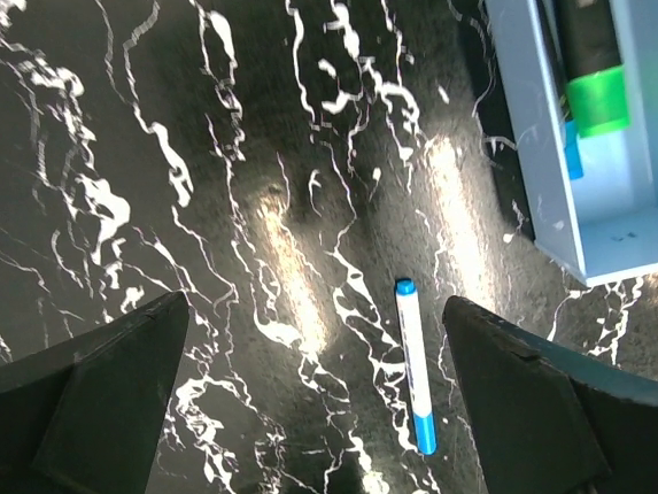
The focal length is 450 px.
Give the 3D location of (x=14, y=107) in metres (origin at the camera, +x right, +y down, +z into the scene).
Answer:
(-0.198, -0.088, 0.275)

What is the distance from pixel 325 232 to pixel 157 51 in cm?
14.8

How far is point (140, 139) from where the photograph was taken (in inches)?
10.87

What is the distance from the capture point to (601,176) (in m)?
0.262

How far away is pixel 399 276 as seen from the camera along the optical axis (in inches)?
11.33

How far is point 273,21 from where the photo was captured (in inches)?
10.08

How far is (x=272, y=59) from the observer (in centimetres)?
26.1

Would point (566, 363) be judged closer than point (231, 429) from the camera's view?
Yes

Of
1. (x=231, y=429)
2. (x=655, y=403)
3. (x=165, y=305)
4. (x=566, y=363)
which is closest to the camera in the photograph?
(x=655, y=403)

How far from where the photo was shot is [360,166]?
27.3 centimetres

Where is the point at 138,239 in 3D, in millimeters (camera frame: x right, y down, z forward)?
(-125, -5, 291)

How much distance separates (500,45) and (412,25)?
1.94 inches

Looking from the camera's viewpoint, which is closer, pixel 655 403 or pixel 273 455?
pixel 655 403

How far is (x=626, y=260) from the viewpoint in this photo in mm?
211

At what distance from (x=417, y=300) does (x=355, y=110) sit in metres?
0.123

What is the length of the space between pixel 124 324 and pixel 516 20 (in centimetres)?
21.1

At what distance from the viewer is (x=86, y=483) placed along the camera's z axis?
85mm
